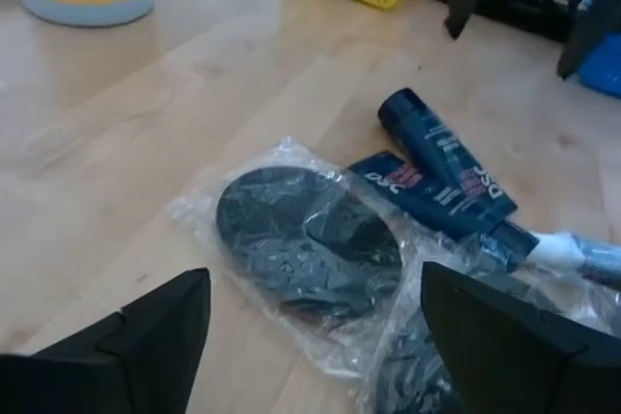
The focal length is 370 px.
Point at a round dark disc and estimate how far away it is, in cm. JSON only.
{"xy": [311, 242], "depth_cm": 17.3}
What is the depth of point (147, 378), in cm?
6.8
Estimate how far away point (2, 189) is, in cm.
18.4
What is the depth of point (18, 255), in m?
0.16
